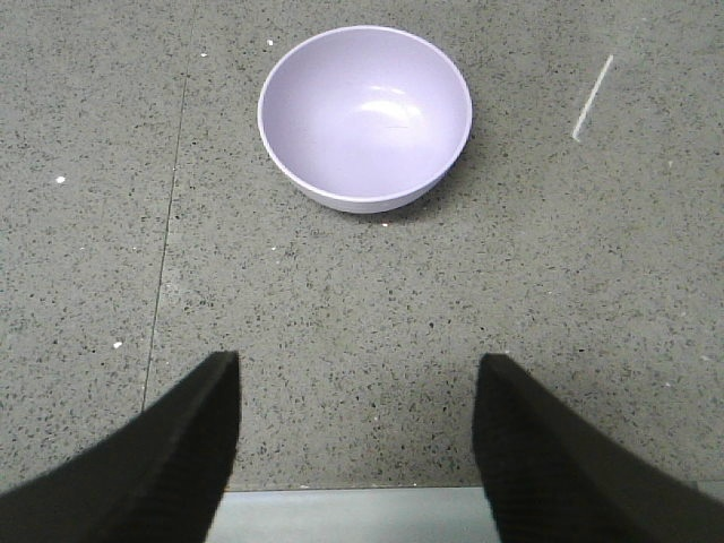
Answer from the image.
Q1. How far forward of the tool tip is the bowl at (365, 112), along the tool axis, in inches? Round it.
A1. 12 inches

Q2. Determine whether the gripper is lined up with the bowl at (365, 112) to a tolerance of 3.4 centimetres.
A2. yes

